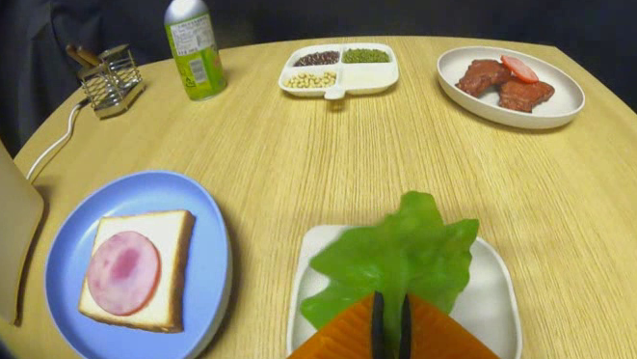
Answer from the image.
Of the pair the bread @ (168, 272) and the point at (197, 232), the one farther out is the point at (197, 232).
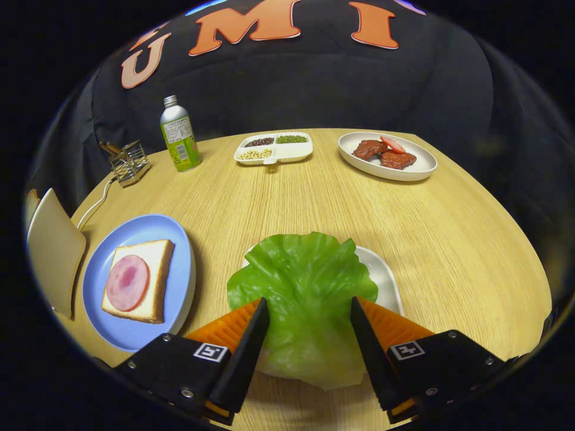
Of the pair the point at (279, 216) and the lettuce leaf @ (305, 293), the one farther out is the point at (279, 216).
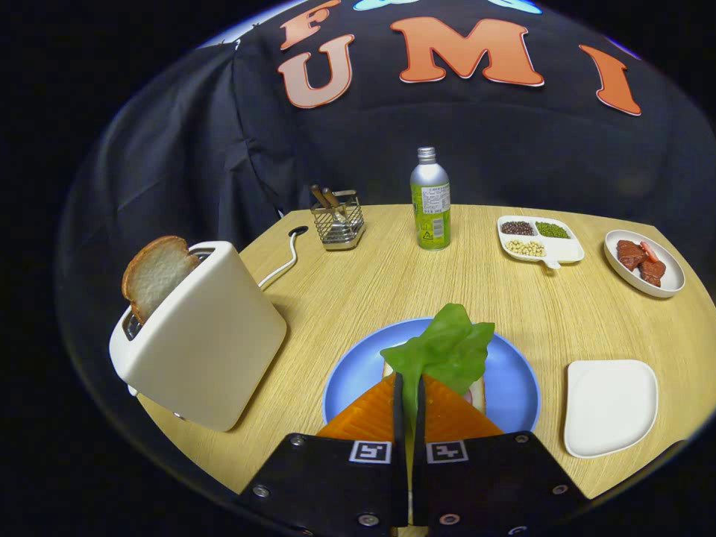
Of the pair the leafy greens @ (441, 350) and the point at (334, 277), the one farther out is the point at (334, 277).
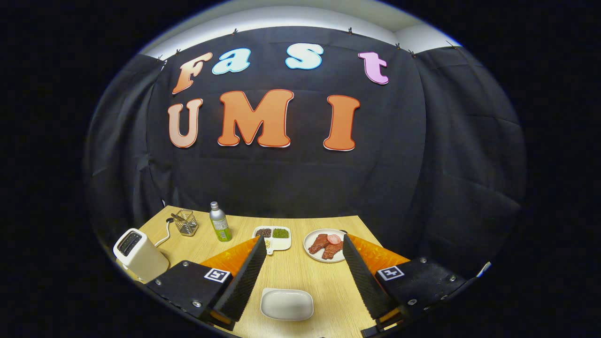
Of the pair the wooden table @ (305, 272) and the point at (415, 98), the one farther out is the point at (415, 98).
